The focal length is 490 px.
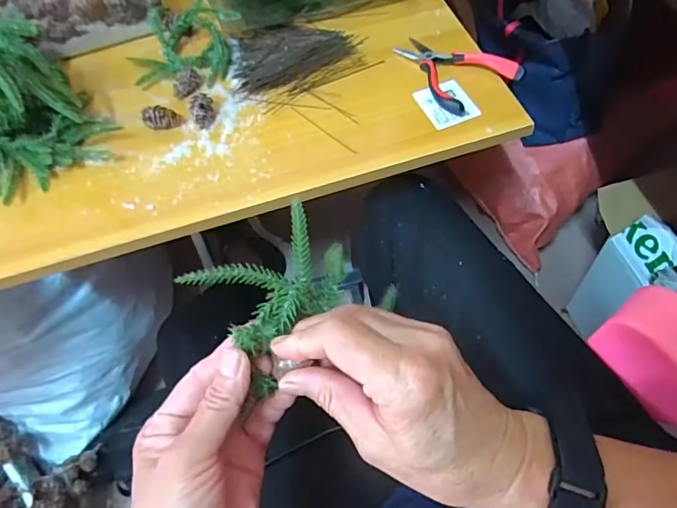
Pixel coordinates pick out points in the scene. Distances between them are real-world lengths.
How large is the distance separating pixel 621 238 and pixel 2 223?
73.7cm

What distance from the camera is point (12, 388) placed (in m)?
0.712

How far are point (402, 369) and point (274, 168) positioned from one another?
0.306m

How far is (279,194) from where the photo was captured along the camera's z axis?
1.489 ft

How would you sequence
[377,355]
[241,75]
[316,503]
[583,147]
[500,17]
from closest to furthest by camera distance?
[377,355]
[316,503]
[241,75]
[500,17]
[583,147]

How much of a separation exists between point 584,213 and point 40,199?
91.7 centimetres

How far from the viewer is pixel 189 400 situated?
269 mm

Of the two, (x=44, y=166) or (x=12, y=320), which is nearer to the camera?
(x=44, y=166)

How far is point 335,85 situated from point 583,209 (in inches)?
26.73

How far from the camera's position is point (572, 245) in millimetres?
945

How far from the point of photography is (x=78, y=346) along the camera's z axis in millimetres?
714

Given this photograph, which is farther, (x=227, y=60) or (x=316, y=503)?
(x=227, y=60)

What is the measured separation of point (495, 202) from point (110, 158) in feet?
2.116

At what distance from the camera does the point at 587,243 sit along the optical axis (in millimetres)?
936

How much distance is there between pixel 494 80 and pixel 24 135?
1.527ft

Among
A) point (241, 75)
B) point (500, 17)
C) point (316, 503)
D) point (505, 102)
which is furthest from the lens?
point (500, 17)

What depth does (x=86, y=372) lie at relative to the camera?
29.30 inches

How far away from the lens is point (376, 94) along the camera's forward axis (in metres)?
0.508

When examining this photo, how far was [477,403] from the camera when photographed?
22.8 centimetres

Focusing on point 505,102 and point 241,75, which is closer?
point 505,102

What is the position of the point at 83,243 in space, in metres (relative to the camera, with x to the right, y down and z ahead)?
(-0.224, -0.010, 0.451)

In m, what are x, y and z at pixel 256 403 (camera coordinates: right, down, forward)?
(-0.048, 0.089, 0.295)

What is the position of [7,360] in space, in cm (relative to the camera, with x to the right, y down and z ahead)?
(-42.7, 13.8, 67.2)
